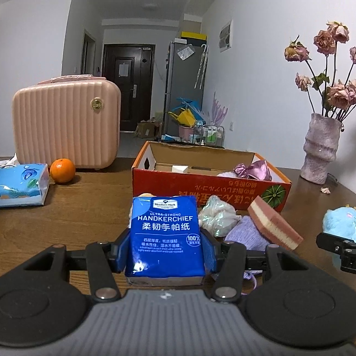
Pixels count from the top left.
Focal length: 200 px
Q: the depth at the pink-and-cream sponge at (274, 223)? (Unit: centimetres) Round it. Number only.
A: 25
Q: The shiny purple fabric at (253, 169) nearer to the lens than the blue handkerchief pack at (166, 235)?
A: no
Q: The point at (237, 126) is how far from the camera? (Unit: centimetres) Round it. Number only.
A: 182
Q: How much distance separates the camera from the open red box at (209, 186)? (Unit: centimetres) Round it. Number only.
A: 38
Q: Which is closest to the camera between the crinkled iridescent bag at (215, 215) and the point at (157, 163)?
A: crinkled iridescent bag at (215, 215)
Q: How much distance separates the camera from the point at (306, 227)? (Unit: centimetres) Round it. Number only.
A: 36
